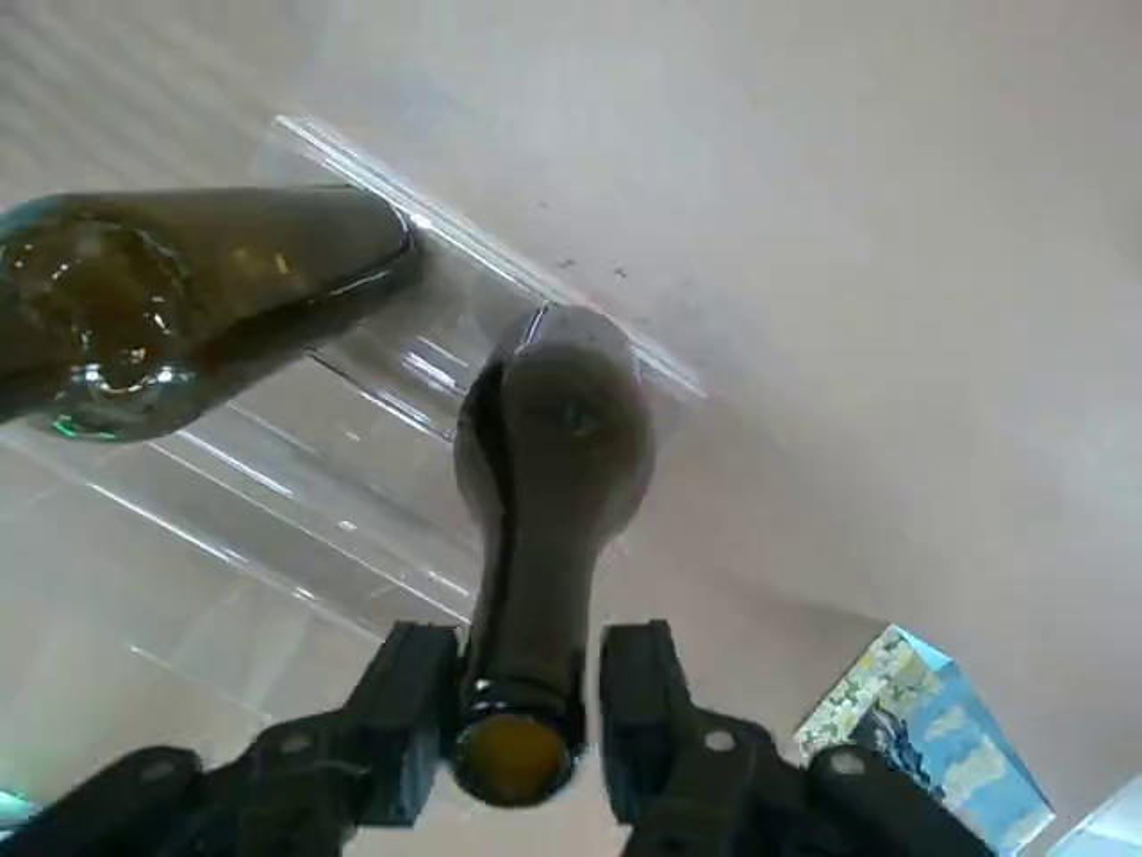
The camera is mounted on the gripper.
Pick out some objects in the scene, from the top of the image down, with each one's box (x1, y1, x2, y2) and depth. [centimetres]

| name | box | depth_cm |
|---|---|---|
| clear plastic tray | [18, 116, 701, 628] | 45.6 |
| blue patterned box | [794, 625, 1053, 853] | 45.3 |

